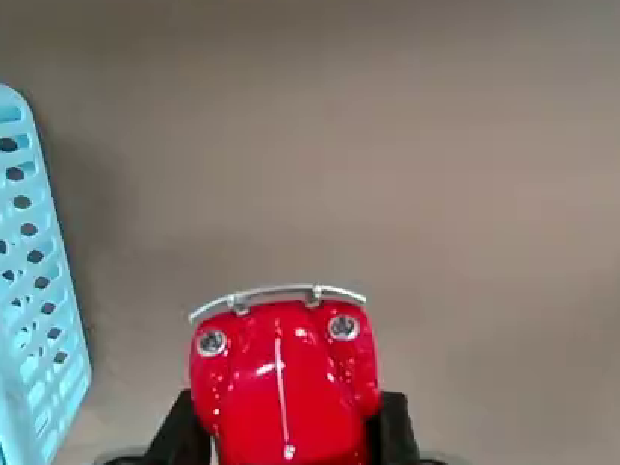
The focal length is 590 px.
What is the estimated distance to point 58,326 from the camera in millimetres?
430

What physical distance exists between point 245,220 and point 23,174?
158 millimetres

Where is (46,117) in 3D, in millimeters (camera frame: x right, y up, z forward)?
(-194, 85, 434)

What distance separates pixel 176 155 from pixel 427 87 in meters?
0.193

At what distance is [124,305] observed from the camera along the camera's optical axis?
47.3cm

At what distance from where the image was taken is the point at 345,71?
1.403ft

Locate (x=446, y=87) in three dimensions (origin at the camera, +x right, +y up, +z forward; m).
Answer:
(0.101, 0.107, 0.431)

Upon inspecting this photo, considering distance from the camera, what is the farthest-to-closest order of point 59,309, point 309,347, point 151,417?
point 151,417, point 59,309, point 309,347

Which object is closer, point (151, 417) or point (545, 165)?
point (545, 165)

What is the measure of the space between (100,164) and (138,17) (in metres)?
0.110

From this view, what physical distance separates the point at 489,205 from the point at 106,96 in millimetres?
299

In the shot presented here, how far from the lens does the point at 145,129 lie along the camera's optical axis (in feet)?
1.433

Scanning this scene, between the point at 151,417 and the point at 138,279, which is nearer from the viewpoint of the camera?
the point at 138,279

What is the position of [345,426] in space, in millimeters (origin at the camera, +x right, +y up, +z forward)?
(8, -42, 128)

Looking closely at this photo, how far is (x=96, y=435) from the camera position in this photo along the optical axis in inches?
19.87

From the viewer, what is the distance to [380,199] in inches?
17.80

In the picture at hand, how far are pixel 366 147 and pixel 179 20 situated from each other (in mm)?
163

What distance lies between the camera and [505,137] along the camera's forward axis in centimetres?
44.0

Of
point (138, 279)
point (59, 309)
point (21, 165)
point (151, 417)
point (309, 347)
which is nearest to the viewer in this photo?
point (309, 347)

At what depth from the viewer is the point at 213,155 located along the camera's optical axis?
1.451 feet

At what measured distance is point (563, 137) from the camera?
1.446 ft

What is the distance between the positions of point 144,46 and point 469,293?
0.312 m

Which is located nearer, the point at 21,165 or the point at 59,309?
the point at 21,165
